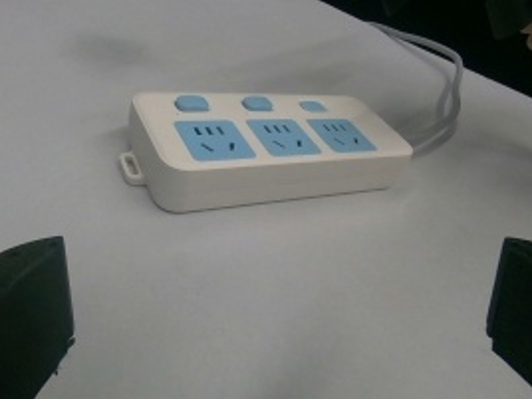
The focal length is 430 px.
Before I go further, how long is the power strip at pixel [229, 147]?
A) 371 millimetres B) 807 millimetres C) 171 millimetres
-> C) 171 millimetres
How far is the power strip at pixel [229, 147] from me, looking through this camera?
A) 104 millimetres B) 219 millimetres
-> B) 219 millimetres
